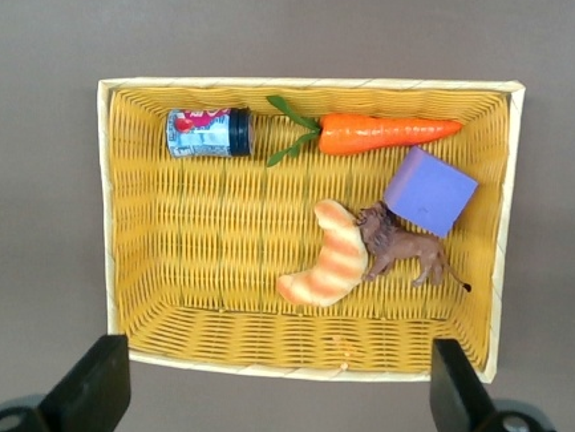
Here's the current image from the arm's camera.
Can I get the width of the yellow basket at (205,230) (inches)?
Roughly 15.0 inches.

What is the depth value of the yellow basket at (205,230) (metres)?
Roughly 0.553 metres.

